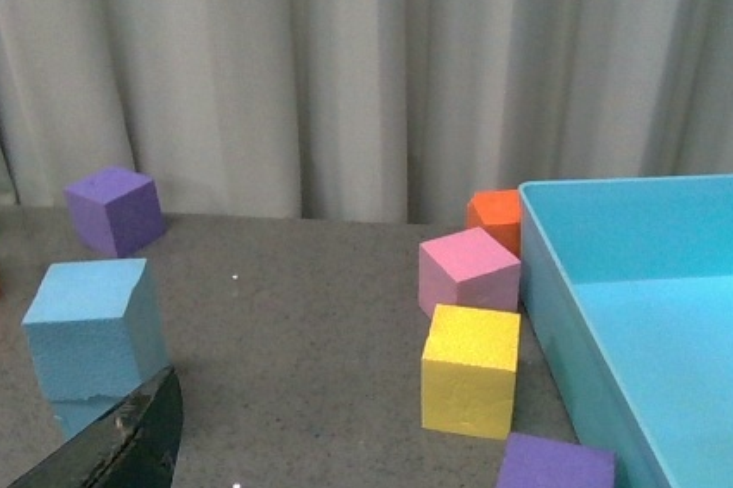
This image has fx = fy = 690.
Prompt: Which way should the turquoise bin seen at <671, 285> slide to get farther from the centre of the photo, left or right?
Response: right

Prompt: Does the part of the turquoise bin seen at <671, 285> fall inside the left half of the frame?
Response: no

